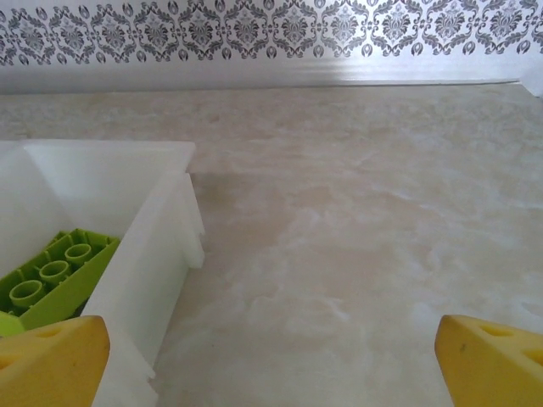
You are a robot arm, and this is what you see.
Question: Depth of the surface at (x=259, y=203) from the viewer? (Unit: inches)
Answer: approx. 10.8in

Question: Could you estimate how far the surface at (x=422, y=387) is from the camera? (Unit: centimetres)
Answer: approx. 16.6cm

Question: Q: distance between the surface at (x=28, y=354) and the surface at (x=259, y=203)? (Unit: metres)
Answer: approx. 0.213m

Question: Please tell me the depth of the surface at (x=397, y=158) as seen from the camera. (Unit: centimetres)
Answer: approx. 31.0cm

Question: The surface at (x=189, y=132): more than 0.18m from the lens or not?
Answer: yep

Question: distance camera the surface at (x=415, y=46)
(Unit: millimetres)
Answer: approx. 401mm

